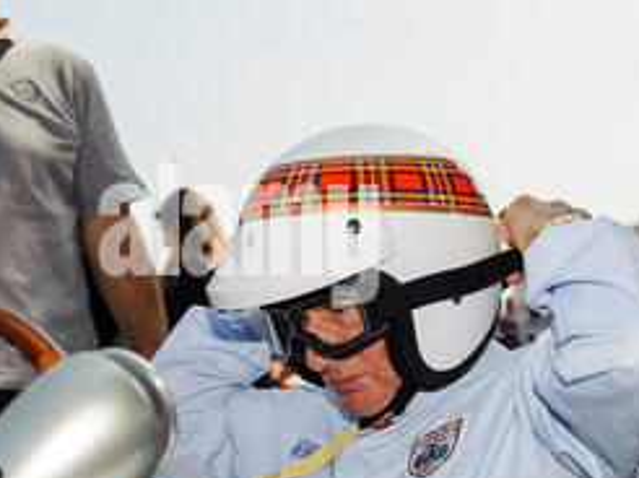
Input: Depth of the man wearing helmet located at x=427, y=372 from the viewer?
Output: I'd say 175 cm.
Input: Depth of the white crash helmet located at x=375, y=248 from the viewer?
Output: I'd say 177 cm.
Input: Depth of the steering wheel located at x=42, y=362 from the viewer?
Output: I'd say 160 cm.
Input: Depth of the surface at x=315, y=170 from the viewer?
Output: I'd say 181 cm.
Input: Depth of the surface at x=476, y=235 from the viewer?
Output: I'd say 183 cm.
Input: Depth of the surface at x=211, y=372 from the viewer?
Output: I'd say 200 cm.
